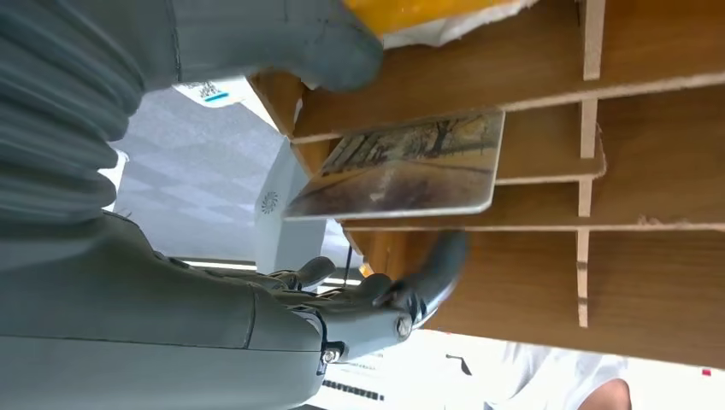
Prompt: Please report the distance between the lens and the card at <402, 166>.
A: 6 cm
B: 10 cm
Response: B

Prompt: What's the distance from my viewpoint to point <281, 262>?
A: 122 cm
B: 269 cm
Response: A

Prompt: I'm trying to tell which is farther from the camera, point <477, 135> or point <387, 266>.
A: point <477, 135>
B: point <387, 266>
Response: B

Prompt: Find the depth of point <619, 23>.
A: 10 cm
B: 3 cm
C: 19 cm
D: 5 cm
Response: A

